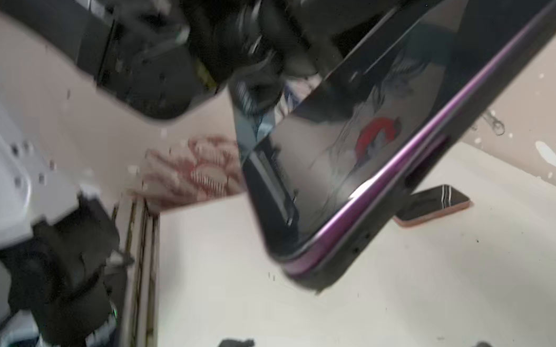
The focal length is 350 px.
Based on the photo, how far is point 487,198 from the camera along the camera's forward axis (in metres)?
0.596

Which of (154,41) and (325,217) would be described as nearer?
(325,217)

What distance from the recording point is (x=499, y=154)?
74.1 centimetres

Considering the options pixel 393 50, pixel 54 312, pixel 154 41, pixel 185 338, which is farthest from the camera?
pixel 185 338

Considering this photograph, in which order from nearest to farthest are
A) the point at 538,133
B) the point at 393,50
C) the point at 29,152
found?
1. the point at 393,50
2. the point at 29,152
3. the point at 538,133

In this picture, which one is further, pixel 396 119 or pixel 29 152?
pixel 29 152

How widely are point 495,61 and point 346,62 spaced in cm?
7.0

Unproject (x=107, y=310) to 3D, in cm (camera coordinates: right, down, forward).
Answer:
(-18.1, 14.3, 46.2)

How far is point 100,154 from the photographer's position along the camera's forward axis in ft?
2.367

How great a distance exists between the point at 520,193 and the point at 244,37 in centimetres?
61.2

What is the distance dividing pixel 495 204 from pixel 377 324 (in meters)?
0.339

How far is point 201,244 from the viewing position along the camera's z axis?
608mm

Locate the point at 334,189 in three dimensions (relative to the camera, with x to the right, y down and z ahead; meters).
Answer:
(0.018, 0.004, 0.104)

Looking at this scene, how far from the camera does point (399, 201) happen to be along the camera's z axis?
3.74 inches

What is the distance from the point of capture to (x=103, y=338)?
0.454 metres

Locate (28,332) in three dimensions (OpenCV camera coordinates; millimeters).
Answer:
(-263, 163, 474)

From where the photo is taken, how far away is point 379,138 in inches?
4.04

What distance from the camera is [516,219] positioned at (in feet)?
1.737

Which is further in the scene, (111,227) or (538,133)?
(538,133)

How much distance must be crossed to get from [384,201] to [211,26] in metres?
0.212

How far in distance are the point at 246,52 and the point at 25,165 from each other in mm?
258

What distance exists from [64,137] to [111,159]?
0.075 metres

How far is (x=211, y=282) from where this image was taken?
0.523m
